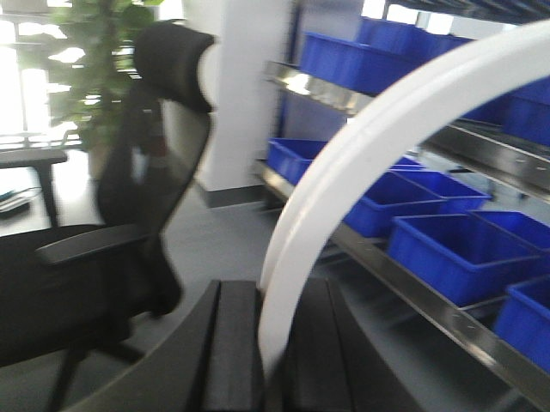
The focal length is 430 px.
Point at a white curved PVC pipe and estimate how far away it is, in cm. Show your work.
Location: (344, 164)
Opposite edges: (264, 295), (512, 29)
Size in the image = sqrt((512 - 264)^2 + (295 - 29)^2) = 364 px
Physical size ≈ 6.9 cm
Depth = focal length * physical size / size in the image = 430 * 6.9 / 364 = 8.2 cm
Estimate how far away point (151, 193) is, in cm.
126.3
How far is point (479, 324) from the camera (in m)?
1.339
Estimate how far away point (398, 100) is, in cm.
8.1
